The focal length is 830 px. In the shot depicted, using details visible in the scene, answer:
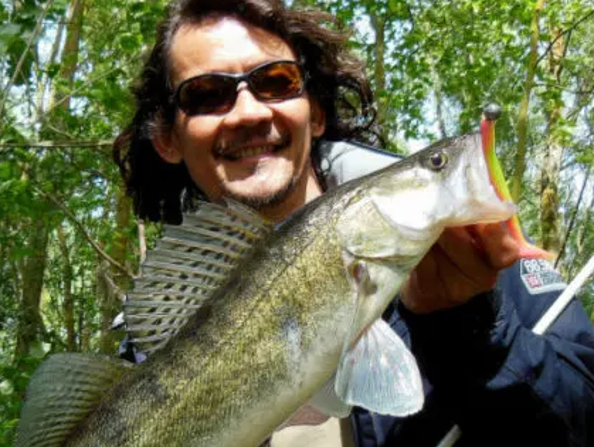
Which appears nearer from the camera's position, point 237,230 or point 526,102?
point 237,230

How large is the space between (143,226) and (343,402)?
5265 mm

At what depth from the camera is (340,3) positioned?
10.1 meters

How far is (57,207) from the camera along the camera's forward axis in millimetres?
6274

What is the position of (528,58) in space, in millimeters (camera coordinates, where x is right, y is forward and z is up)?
(2801, 10884, 1984)

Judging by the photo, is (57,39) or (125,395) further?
(57,39)

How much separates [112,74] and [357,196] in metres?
5.05

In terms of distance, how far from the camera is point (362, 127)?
3092 mm

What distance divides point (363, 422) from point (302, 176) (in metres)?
0.74

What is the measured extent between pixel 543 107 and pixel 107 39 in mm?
5728

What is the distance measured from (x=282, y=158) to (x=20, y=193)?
9.95 ft

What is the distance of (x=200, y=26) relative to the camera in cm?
269

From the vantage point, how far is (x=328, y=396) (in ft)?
4.99

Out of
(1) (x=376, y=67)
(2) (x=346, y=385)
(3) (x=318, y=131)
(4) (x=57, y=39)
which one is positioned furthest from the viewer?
(1) (x=376, y=67)

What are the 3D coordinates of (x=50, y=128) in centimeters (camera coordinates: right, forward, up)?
(-158, 528, 61)

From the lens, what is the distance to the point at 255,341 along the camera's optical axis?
1483 millimetres

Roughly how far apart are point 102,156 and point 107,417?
5.37 metres

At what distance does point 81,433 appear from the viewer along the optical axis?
60.2 inches

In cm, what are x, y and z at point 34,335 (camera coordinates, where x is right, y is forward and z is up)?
(-331, 1011, -140)

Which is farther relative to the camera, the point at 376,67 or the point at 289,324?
the point at 376,67

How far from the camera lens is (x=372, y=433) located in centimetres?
190

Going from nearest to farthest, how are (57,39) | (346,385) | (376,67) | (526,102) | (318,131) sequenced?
(346,385)
(318,131)
(57,39)
(526,102)
(376,67)

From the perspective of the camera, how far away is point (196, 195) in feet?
9.08
